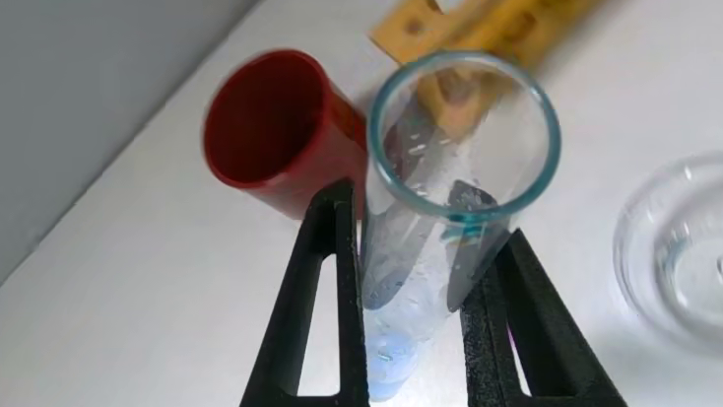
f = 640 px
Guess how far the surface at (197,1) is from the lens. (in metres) Estimated at 0.482 m.
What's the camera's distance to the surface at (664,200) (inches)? 12.8 in.
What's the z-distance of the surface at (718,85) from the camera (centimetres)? Approximately 33.3 cm.
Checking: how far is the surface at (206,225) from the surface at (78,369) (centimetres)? It comes to 14.9 cm.
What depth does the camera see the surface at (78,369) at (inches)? Looks like 18.5 in.
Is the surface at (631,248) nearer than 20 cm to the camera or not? No
